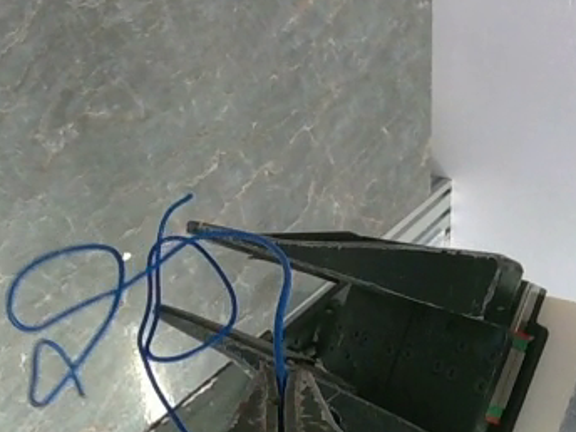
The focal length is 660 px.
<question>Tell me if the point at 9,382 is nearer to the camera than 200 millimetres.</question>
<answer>no</answer>
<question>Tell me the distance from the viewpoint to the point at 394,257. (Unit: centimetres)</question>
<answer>22.5 centimetres</answer>
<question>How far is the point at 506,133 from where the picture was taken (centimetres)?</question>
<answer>80.2 centimetres</answer>
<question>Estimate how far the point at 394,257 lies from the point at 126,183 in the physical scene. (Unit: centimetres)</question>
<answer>27.3 centimetres</answer>
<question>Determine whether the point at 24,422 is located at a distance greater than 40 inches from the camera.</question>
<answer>no</answer>
